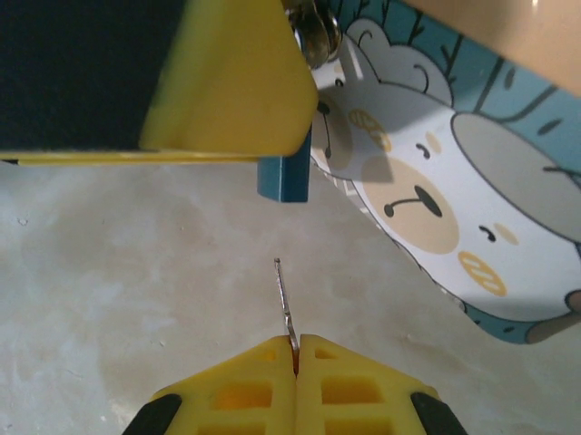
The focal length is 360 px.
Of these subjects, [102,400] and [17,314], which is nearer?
[102,400]

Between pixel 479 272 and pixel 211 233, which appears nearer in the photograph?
pixel 479 272

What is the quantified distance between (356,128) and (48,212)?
167mm

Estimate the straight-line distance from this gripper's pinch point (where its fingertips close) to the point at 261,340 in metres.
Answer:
0.041

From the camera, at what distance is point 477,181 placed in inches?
2.60

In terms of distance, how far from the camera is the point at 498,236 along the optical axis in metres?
0.069

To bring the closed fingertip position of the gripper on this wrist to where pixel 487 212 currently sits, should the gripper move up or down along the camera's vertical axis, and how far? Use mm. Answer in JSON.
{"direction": "up", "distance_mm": 37}

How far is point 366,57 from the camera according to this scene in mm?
74

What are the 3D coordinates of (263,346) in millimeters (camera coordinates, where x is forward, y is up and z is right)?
(84, -30, -6)

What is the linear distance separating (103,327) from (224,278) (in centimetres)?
5.5

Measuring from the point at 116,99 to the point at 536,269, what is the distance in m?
0.075

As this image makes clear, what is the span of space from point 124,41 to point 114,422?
5.40 inches

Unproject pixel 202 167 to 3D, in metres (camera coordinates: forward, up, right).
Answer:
(0.172, 0.026, -0.042)

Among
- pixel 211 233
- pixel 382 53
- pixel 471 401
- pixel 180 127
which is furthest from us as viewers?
pixel 211 233

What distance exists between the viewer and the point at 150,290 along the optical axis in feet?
0.491

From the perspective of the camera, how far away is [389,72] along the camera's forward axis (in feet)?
0.230

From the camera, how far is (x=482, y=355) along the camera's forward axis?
0.380 feet

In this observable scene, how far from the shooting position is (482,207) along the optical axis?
2.69 inches

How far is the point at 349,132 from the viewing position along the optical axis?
9.1 cm

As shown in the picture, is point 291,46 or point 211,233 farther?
point 211,233

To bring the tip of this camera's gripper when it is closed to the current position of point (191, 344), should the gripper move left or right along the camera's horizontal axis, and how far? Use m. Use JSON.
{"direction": "left", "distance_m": 0.039}

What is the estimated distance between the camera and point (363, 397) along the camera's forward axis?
72 mm

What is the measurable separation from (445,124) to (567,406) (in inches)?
3.94

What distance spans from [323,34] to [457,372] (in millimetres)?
109

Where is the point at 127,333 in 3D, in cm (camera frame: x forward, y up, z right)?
(14.4, -4.5, -6.6)

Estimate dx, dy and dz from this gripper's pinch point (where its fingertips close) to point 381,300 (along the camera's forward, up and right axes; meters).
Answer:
(0.036, 0.007, 0.032)

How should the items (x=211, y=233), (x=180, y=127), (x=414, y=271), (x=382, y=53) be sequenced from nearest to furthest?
1. (x=180, y=127)
2. (x=382, y=53)
3. (x=414, y=271)
4. (x=211, y=233)
